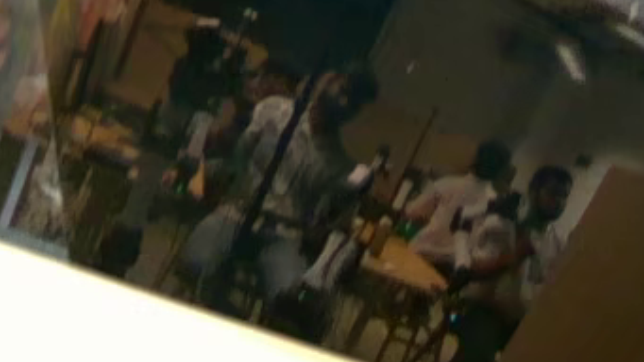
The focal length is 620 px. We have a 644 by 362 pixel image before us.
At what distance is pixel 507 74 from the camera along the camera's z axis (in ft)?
2.285

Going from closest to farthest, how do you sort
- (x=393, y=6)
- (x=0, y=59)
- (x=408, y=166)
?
(x=0, y=59) < (x=393, y=6) < (x=408, y=166)

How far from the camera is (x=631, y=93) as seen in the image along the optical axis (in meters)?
0.733

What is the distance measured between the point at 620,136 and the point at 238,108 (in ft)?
1.497

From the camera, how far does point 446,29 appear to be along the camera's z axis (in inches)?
26.38

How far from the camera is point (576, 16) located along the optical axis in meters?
0.695

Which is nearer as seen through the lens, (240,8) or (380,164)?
(240,8)

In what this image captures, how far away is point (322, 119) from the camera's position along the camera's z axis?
66.5 centimetres

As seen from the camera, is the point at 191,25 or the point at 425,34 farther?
the point at 425,34

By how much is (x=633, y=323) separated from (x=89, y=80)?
73.6cm

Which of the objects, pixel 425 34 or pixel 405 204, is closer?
pixel 425 34

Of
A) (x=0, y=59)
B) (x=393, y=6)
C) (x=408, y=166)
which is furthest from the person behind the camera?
(x=408, y=166)

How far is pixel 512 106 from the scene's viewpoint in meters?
0.708

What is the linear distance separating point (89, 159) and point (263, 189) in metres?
0.180

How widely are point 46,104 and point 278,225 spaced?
0.265 meters

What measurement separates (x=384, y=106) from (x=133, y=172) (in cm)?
27.5

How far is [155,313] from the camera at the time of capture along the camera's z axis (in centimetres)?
59.5

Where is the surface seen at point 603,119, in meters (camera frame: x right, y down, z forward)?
(0.333, -0.072, 0.734)

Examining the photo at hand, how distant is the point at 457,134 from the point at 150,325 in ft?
1.283

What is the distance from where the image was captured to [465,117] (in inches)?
27.54

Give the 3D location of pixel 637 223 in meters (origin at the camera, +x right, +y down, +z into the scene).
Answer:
(0.401, 0.054, 0.777)

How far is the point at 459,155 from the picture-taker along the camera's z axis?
0.709m

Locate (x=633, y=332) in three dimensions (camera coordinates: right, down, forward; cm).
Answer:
(42.2, 20.6, 81.5)
